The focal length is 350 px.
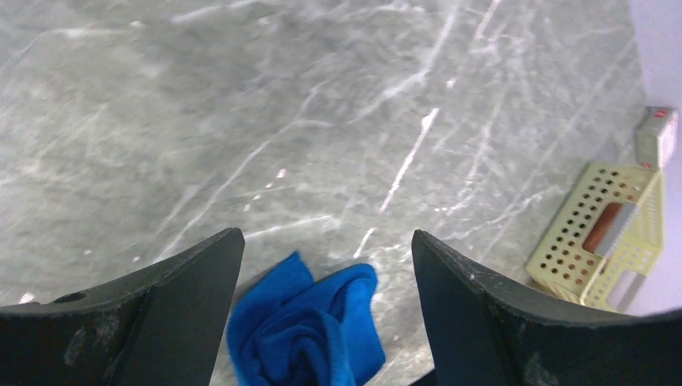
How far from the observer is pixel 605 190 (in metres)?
0.48

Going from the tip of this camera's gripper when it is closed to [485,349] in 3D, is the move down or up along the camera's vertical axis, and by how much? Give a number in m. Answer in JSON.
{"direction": "down", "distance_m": 0.017}

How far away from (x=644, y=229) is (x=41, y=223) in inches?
31.09

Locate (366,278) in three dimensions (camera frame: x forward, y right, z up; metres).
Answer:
(0.297, 0.022, -0.071)

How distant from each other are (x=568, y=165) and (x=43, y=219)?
55.1 cm

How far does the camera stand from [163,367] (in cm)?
8.5

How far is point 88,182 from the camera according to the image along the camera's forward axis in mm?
167

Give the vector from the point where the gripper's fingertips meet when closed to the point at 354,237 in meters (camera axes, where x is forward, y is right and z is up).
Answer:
(0.134, 0.018, -0.017)

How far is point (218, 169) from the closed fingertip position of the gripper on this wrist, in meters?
0.09

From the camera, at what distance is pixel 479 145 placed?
340mm

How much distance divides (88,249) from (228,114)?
10.0 cm

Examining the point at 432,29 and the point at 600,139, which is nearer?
the point at 432,29

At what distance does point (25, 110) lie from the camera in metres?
0.15

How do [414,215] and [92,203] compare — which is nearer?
[92,203]

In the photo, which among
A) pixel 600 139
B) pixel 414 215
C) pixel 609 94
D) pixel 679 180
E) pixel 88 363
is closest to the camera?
pixel 88 363

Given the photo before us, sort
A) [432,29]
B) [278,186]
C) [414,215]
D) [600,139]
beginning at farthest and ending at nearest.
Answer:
[600,139]
[414,215]
[432,29]
[278,186]

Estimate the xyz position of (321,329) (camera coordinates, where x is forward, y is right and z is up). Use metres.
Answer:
(0.238, -0.013, -0.092)

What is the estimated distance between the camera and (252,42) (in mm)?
189

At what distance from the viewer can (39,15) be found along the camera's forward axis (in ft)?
0.46

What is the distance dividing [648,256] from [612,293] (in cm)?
9.5

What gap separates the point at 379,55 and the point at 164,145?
0.15m

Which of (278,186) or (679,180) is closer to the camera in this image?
(278,186)

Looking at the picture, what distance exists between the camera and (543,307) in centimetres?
7.0

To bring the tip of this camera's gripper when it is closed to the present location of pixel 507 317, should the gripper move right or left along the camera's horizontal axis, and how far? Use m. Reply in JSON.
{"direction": "right", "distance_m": 0.038}

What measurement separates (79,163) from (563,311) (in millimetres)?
196

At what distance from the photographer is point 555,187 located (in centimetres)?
47.0

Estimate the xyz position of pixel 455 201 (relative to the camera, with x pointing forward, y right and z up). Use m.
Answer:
(0.348, 0.116, -0.006)
